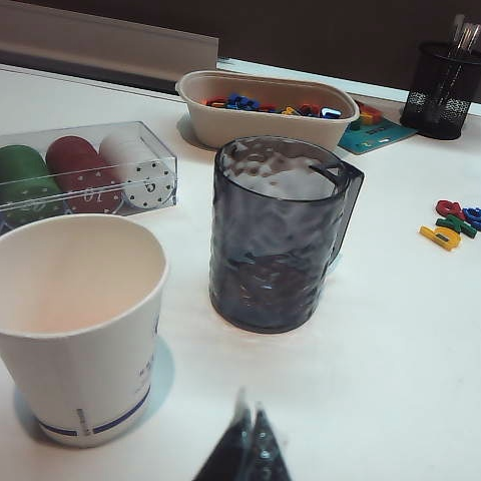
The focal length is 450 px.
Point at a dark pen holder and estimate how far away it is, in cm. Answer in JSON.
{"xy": [447, 89], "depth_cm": 56.3}
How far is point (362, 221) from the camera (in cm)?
40.0
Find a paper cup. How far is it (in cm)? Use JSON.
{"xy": [78, 362], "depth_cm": 16.4}
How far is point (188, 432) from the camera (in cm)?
22.1
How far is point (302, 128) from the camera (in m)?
0.458
